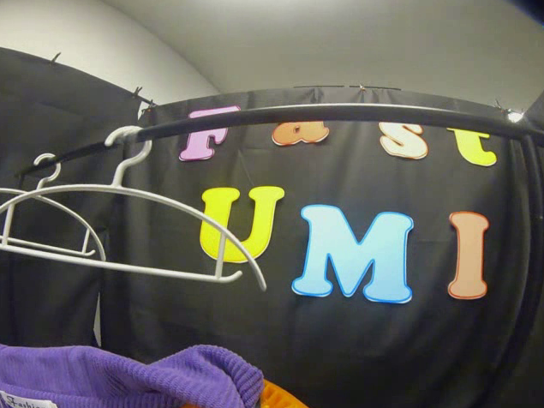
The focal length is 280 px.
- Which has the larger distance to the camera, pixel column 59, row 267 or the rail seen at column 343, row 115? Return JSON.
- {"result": "pixel column 59, row 267"}
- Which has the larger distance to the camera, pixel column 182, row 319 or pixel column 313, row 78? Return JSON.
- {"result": "pixel column 313, row 78"}
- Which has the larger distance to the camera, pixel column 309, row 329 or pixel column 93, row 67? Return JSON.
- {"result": "pixel column 93, row 67"}
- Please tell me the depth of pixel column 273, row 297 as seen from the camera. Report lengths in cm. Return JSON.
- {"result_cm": 81.7}
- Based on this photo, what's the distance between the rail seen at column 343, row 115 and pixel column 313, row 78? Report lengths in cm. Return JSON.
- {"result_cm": 291.9}
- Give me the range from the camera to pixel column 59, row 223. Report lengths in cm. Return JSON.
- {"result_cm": 91.9}
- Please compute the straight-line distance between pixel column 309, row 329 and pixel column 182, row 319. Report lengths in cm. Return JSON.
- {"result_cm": 45.2}
